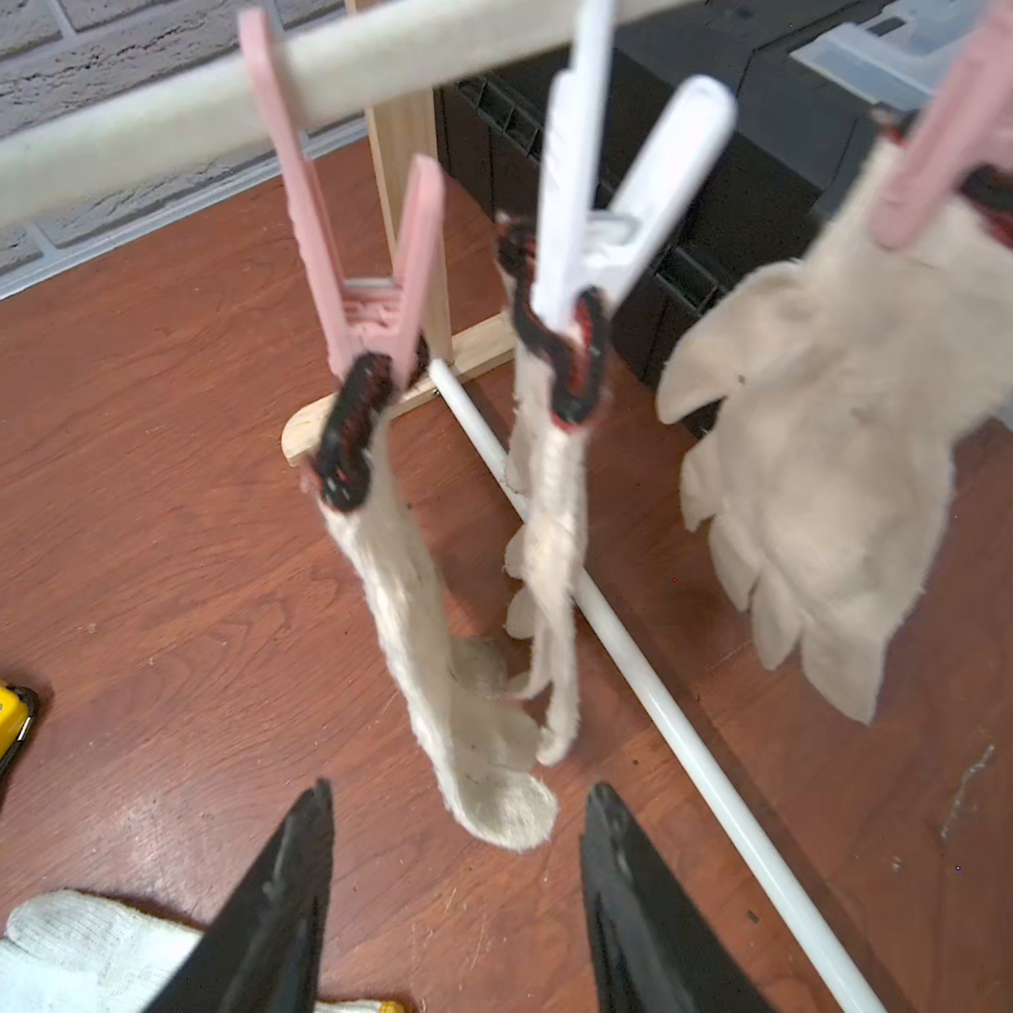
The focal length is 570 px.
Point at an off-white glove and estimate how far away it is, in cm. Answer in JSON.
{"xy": [862, 349], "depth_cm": 16.3}
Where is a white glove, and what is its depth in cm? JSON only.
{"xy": [85, 955], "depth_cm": 24.9}
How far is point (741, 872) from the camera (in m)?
0.26
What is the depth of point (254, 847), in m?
0.28
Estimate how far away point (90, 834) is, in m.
0.28
